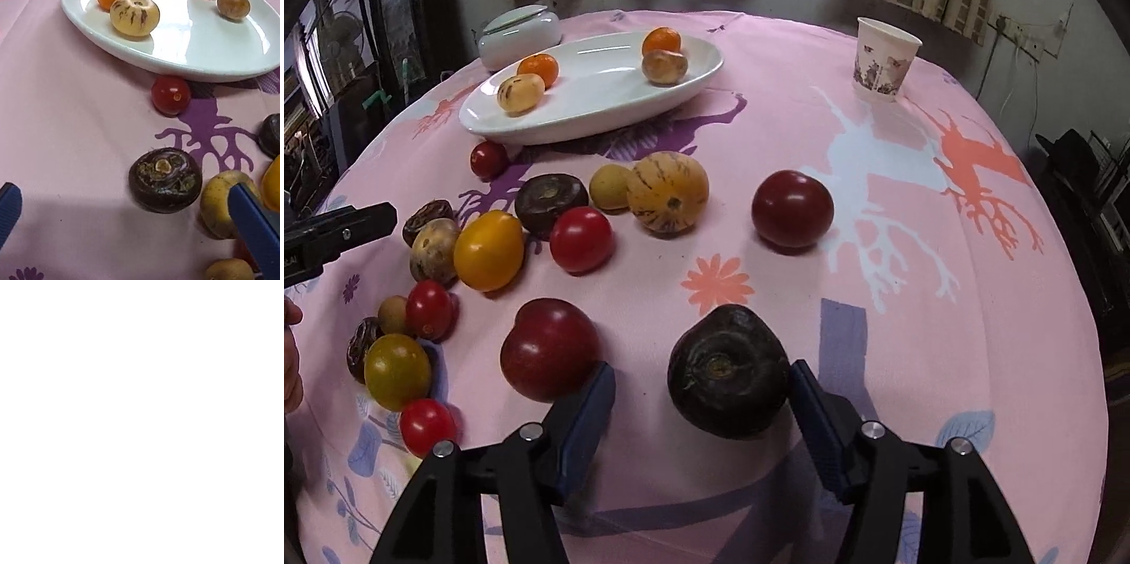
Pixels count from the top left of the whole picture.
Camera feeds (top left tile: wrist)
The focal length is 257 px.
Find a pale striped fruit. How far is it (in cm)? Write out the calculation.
Position in the image: (134, 16)
Endpoints: (109, 13), (159, 20)
Apparent size = √((159 - 109)² + (20 - 13)²) = 50 px
Actual size ≈ 4.5 cm
Depth = focal length × actual size / apparent size = 257 × 4.5 / 50 = 23.1 cm
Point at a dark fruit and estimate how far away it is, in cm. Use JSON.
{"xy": [165, 180], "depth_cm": 13.9}
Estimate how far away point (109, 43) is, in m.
0.183
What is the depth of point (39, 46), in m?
0.226
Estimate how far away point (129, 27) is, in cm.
21.8
